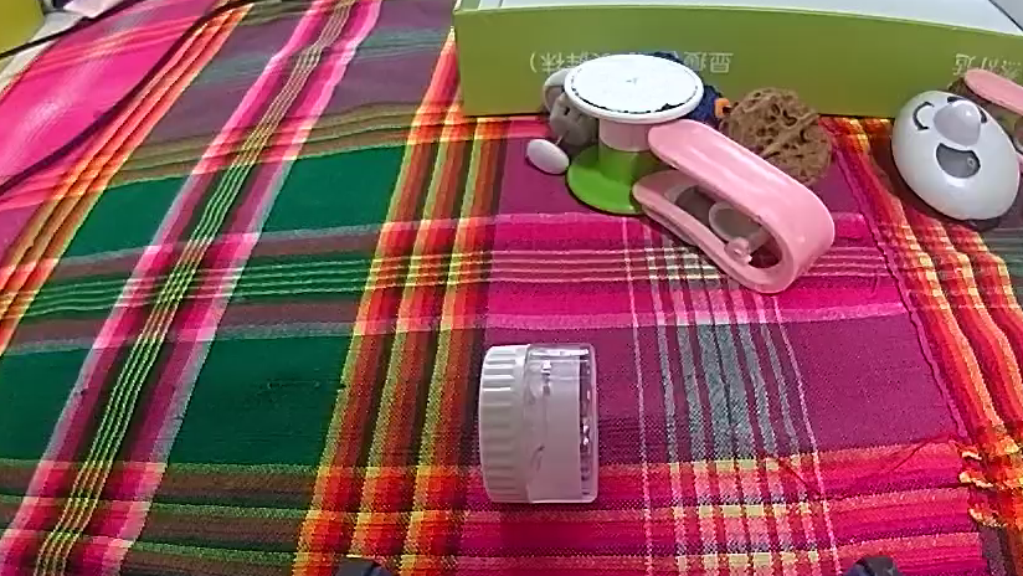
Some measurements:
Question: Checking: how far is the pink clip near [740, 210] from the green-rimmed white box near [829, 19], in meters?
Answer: 0.080

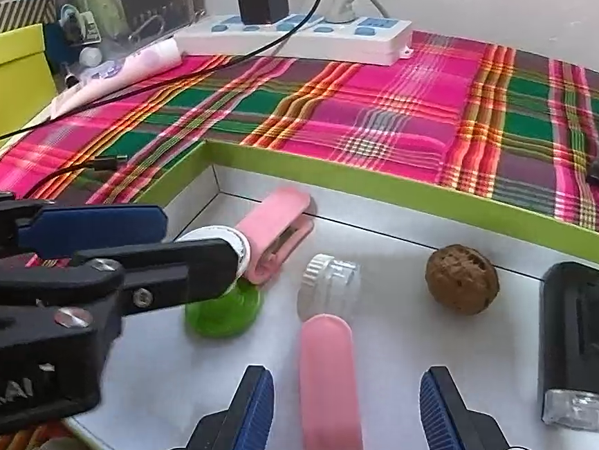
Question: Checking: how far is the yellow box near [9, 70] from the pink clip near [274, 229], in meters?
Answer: 0.398

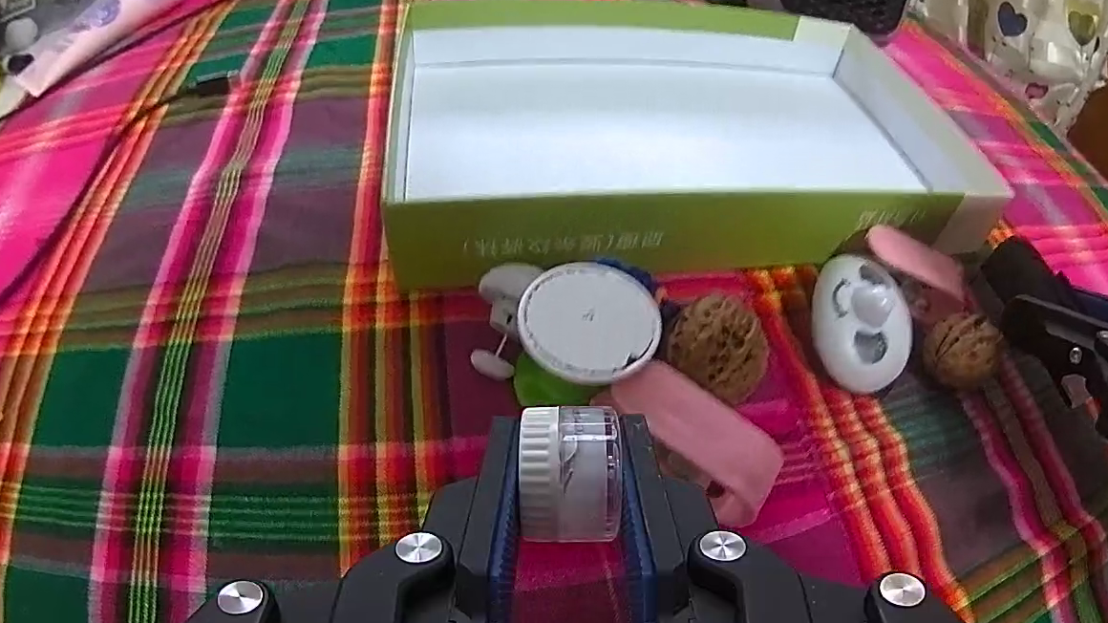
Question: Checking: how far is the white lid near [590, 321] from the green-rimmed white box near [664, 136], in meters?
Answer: 0.132

